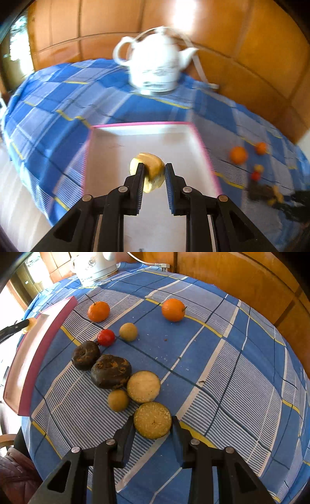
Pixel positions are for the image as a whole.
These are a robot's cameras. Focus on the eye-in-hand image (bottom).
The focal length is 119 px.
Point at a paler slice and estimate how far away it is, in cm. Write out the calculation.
Location: (143, 386)
Opposite edges: (135, 402), (152, 372)
Size in pixels = √((152 − 135)² + (402 − 372)²) = 34 px
Physical size ≈ 3.4 cm
Distance = focal length × physical size / size in pixels = 119 × 3.4 / 34 = 11.9 cm
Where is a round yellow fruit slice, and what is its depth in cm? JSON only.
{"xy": [153, 419], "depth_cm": 10.2}
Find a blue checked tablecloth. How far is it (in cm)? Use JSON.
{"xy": [232, 368], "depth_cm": 14.5}
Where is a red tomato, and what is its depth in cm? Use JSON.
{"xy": [106, 337], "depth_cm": 14.5}
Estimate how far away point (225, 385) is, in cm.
13.7
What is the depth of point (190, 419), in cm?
12.6
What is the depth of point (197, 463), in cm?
5.6
